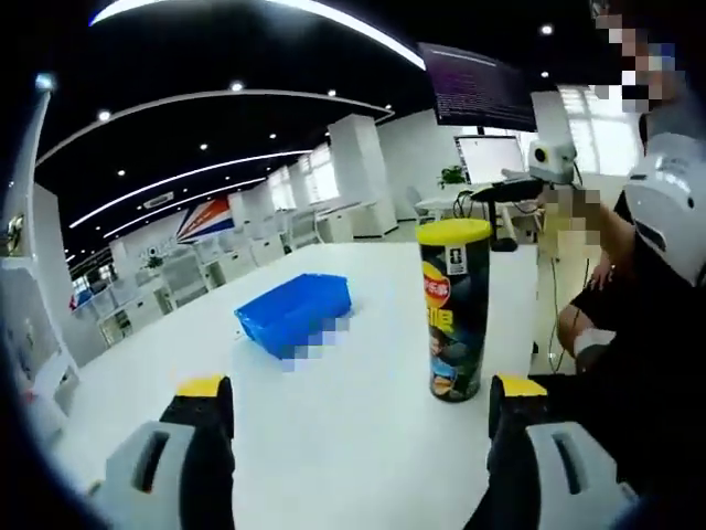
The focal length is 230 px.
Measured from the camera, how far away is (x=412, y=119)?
4.25 metres

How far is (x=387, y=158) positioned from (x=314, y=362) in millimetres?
5332

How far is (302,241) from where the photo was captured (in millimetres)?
2922

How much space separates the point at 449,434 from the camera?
7.92 inches

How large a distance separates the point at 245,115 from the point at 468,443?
430.3 cm

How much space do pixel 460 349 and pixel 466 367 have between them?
0.03m

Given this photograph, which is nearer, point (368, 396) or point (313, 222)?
point (368, 396)

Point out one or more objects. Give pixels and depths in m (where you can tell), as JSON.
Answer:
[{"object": "white table", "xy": [331, 431], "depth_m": 0.242}, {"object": "monitor", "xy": [490, 155], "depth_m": 0.818}, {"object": "person", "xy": [652, 286]}, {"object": "blue box", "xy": [296, 314], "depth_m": 0.448}, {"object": "tall dark chip container", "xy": [453, 307], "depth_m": 0.196}, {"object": "yellow lid", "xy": [453, 232], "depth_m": 0.179}]

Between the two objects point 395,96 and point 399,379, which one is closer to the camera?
point 399,379

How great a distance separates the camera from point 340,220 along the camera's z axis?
10.885 ft

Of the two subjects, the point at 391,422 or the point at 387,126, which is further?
the point at 387,126

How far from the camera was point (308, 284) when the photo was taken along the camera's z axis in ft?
1.95

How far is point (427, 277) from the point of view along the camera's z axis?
0.20 metres

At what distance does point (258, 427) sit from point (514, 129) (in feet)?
4.18

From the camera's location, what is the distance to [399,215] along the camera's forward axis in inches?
207.74

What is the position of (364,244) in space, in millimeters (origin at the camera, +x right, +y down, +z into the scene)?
(14, -116, 1101)

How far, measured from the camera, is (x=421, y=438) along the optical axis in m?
0.21

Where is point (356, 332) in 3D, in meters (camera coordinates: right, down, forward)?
(-0.009, 0.125, 0.445)
